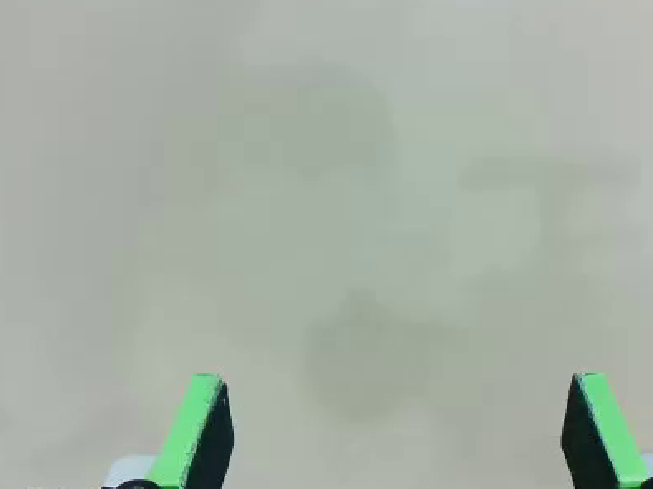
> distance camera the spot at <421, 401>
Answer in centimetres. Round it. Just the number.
26
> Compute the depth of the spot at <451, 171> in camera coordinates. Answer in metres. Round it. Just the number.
0.27
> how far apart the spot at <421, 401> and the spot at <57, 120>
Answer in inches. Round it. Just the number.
8
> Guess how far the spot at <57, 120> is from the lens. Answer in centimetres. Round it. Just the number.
26
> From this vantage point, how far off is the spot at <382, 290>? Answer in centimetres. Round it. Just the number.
26
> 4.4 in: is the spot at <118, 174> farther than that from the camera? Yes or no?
Yes.
